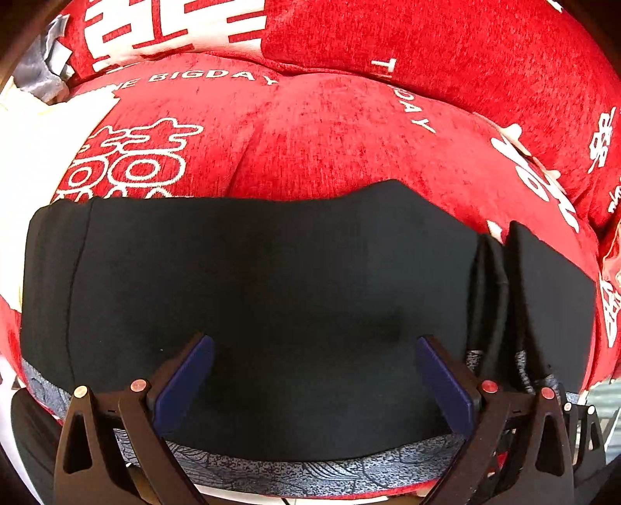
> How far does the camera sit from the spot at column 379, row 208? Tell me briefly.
Close to 13.9 cm.
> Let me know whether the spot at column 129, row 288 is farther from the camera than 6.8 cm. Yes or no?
Yes
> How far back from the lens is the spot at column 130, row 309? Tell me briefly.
It's roughly 10.6 cm from the lens.
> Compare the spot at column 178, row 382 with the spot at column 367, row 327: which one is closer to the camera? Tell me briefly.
I'd say the spot at column 178, row 382.
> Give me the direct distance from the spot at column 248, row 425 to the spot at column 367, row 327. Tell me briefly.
I'd say 8.4 cm.
